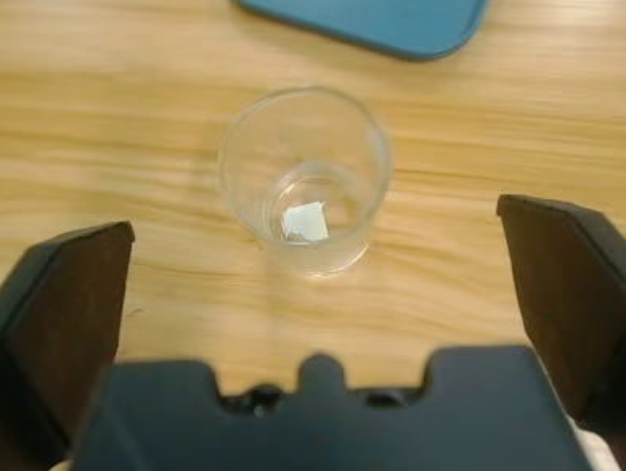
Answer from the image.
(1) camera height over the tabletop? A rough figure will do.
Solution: roughly 11 in
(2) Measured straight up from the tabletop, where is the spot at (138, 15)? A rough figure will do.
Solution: roughly 0 in
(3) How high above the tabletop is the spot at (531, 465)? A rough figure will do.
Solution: roughly 9 in
